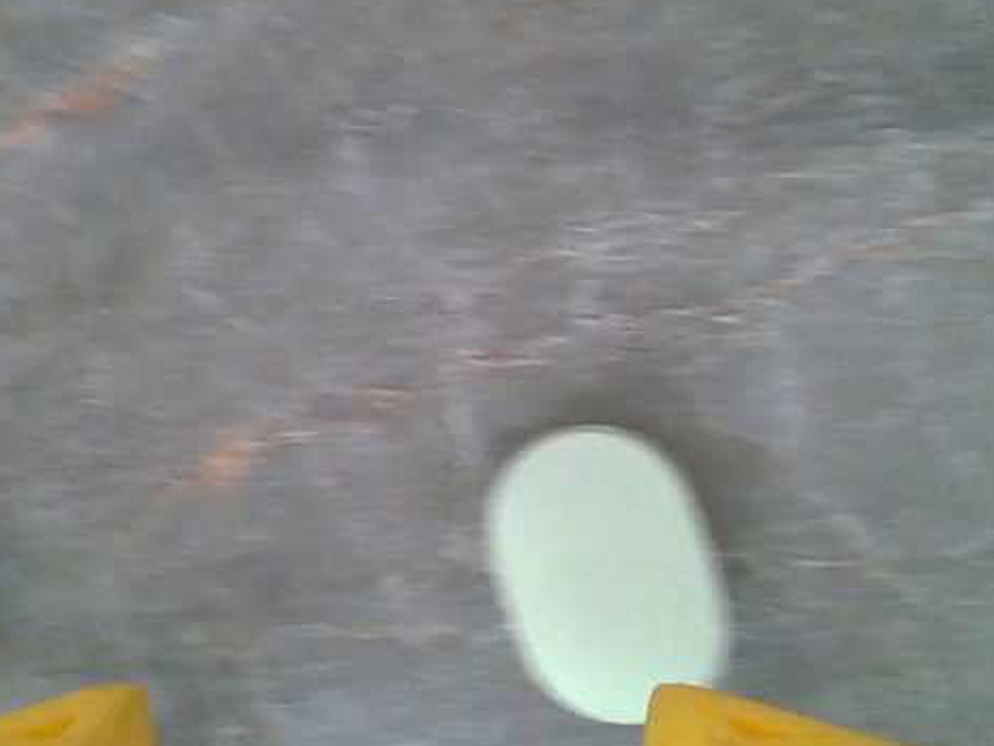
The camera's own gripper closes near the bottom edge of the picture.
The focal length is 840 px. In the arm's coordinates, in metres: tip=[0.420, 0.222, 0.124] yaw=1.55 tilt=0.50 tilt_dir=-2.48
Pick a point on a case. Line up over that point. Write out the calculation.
Case: at (606, 571)
Spot straight below the gripper: (524, 559)
Error right in the picture ≈ 0.016 m
Error up in the picture ≈ -0.002 m
Picture right, in the arm's axes = (cos(yaw), sin(yaw)) = (cos(1.55), sin(1.55)) = (0.021, 1.000)
Picture up, in the arm's axes = (-sin(yaw), cos(yaw)) = (-1.000, 0.021)
Move = error right × picture right + error up × picture up = 0.016 × (0.021, 1.000) + (-0.002) × (-1.000, 0.021) = (0.002, 0.016) m
New position = tip + move = (0.420, 0.222) + (0.002, 0.016) = (0.422, 0.238) m
Distance to move = √(0.002² + 0.016²) = 0.016 m
Lined up to begin with (within 0.02 m)? 0.016 < 0.02, so yes
